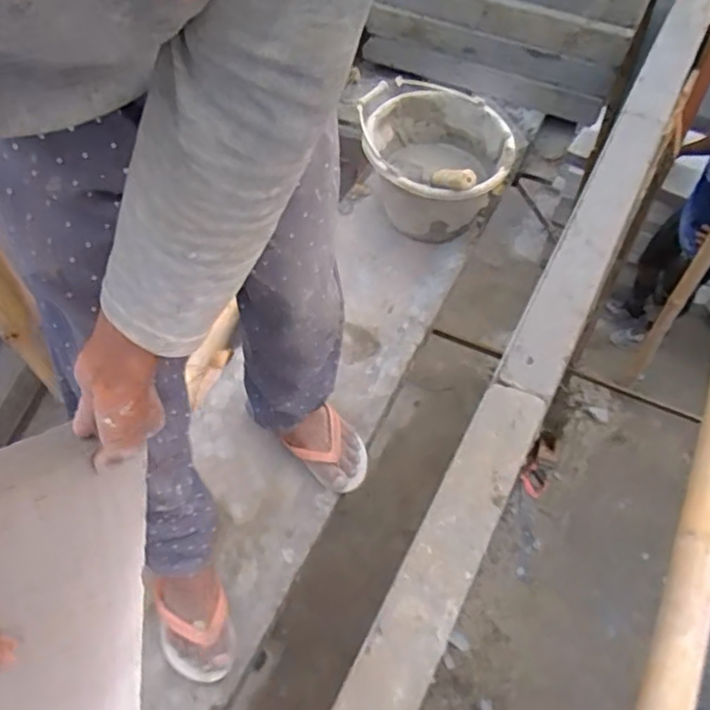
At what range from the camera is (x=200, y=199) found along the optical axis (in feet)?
1.265

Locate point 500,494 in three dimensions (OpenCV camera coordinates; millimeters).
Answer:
(176, 169, 767)

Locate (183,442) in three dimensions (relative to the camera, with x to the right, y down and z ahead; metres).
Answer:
(-0.218, 0.111, 0.807)

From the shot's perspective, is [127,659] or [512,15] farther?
[512,15]

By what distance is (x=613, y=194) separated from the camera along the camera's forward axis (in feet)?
3.453

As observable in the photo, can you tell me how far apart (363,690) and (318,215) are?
0.487 m

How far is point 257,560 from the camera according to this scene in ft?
3.282

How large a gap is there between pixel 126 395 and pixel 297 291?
22.1 cm

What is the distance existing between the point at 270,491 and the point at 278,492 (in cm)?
1.3

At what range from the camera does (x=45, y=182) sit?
0.514m

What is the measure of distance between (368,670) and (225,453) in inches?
19.92

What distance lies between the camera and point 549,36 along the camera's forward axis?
138.5 centimetres

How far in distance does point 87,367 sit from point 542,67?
1317mm

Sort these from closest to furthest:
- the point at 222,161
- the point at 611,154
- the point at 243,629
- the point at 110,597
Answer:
the point at 222,161 < the point at 110,597 < the point at 243,629 < the point at 611,154

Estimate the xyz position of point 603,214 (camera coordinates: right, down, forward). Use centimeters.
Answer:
(40.6, -23.0, 103.8)

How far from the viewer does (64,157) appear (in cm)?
51.4

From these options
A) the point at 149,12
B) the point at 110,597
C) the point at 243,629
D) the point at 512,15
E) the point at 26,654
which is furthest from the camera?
the point at 512,15

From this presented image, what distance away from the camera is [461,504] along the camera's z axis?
0.756 metres

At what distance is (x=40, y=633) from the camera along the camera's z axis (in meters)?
0.538

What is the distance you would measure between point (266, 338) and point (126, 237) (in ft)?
1.092

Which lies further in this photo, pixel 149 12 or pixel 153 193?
pixel 153 193

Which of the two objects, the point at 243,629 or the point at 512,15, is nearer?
the point at 243,629

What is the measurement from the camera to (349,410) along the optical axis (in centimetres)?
113.7
